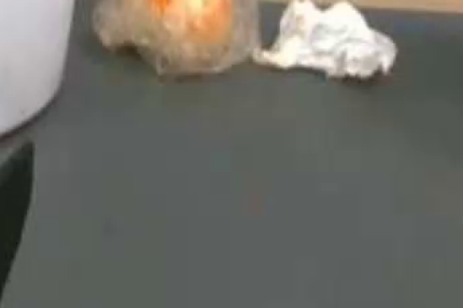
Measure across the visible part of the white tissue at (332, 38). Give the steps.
Real size: about 8.7 cm
Opposite edges: (279, 29), (396, 49)
Size in pixels = sqrt((396 - 279)^2 + (49 - 29)^2) = 119 px
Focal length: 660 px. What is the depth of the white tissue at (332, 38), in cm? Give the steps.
Depth = focal length * real size / size in pixels = 660 * 8.7 / 119 = 48.3 cm
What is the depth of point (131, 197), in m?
0.31
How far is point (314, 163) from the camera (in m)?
0.36
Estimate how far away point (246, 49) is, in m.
0.45
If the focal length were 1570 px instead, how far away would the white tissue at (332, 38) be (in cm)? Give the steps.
Depth = focal length * real size / size in pixels = 1570 * 8.7 / 119 = 114.8 cm
